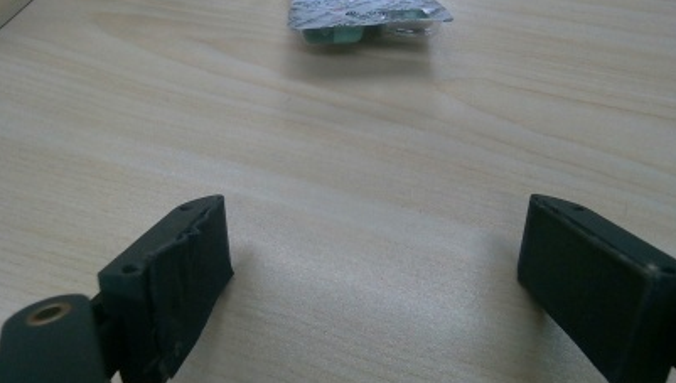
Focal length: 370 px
Prompt: How far is the surface at (516,262) from where the picture was taken?
Response: It's roughly 10.4cm from the lens.

Prompt: depth check: the surface at (19,49) beyond the surface at (439,201)?
Response: Yes.

Prompt: If you measured from the camera, would the surface at (653,16) or the surface at (643,145) be closer?
Response: The surface at (643,145) is in front.

Prompt: Estimate depth: the surface at (590,73).
Response: Approximately 13.7cm.

Prompt: Estimate depth: the surface at (4,294).
Response: Approximately 10.1cm.

Prompt: Any idea how far the surface at (439,201) is from the surface at (4,294)?
Response: The distance is about 12.6cm.

Prompt: If I drew a straight line from the surface at (653,16) to the surface at (516,262), how long would it be?
Response: ~13.5cm

